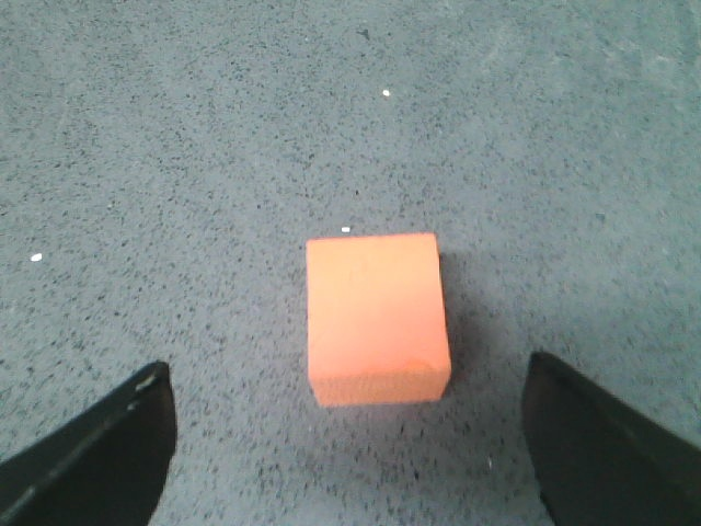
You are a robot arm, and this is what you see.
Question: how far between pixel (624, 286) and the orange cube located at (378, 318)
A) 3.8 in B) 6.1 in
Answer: B)

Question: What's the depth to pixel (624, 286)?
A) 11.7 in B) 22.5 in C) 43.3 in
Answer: A)

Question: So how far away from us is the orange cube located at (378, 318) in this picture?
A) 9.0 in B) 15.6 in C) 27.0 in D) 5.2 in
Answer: A)

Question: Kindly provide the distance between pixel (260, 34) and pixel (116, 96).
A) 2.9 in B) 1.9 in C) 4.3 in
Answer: C)

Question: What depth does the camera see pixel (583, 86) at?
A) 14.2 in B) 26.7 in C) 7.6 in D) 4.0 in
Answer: A)

